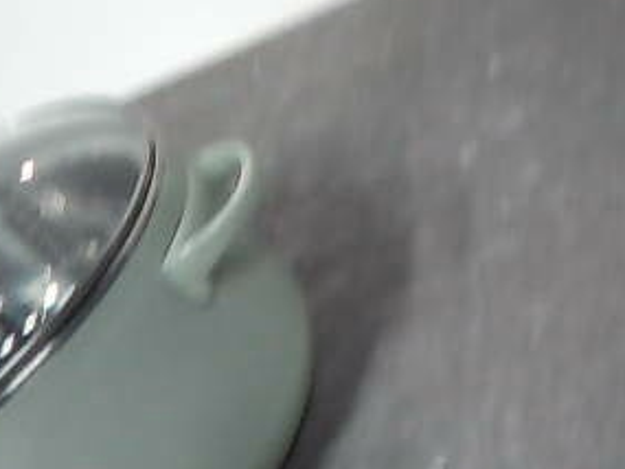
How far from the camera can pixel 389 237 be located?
532mm

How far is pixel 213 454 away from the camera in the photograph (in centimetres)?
39.8

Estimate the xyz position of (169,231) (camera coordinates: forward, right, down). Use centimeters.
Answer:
(39.3, -5.4, -0.1)

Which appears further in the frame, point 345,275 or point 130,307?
point 345,275

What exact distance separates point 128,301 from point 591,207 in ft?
0.718

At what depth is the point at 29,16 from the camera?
831 millimetres

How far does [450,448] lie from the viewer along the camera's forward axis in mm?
402

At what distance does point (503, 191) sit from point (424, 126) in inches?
4.06

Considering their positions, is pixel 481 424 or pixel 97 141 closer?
pixel 481 424

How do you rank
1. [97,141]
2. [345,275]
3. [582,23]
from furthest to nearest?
[582,23], [345,275], [97,141]

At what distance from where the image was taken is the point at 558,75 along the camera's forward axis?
0.552m

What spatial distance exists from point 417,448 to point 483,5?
0.355 meters

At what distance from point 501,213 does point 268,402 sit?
0.517ft

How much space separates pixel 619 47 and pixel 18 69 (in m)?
0.527

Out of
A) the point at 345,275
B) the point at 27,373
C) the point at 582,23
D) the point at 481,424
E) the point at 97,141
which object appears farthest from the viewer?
the point at 582,23

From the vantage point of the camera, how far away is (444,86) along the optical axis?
612 millimetres

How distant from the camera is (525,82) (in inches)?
22.26

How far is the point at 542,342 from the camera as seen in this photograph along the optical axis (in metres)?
0.414

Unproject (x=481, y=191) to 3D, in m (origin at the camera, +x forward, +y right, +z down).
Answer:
(0.516, 0.088, -0.023)

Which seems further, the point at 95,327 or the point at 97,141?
the point at 97,141

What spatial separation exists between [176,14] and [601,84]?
1.308 feet

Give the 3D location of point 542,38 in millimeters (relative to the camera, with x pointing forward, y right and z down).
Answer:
(590, 137, -118)

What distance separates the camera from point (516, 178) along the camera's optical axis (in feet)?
1.661
